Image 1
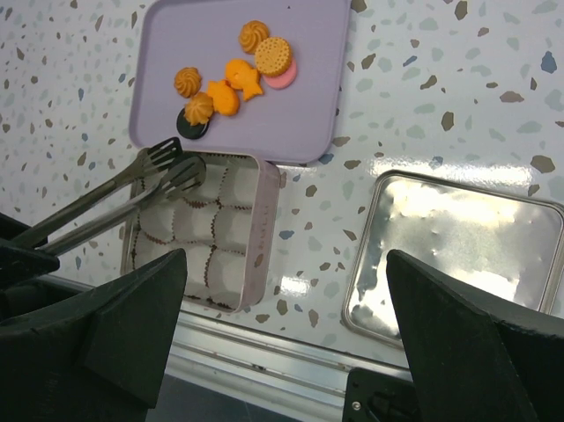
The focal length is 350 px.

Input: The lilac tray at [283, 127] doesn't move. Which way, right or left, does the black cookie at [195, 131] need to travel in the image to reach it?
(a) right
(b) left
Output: (a) right
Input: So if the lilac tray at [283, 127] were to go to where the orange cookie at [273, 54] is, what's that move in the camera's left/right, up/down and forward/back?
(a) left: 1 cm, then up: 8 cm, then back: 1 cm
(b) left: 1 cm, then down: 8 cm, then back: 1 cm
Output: (a) left: 1 cm, then up: 8 cm, then back: 1 cm
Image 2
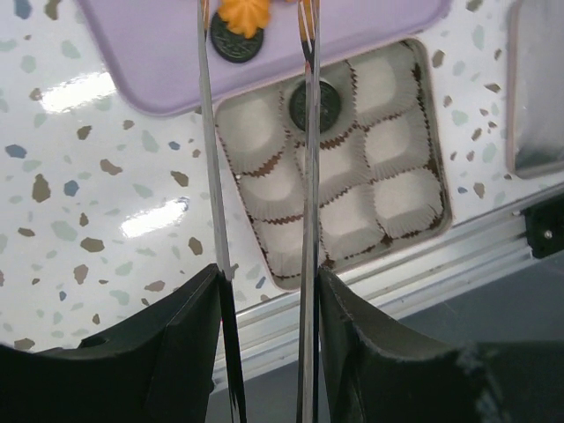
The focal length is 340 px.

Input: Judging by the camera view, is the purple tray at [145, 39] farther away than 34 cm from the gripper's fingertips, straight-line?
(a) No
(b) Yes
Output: (a) No
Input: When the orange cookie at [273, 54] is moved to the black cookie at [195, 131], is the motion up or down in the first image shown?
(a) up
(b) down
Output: (b) down
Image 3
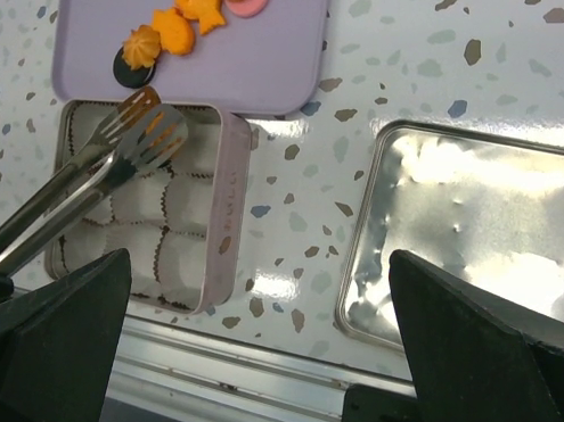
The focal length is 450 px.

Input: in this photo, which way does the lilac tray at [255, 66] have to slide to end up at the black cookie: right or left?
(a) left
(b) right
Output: (a) left
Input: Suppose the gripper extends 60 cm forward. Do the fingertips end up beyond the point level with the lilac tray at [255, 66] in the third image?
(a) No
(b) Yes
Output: (b) Yes
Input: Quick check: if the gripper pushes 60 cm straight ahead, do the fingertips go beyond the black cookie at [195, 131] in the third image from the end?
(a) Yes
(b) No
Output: (a) Yes
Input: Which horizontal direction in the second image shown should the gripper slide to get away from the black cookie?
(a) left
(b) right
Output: (b) right
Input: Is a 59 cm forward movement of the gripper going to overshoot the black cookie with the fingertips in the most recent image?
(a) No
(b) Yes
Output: (b) Yes
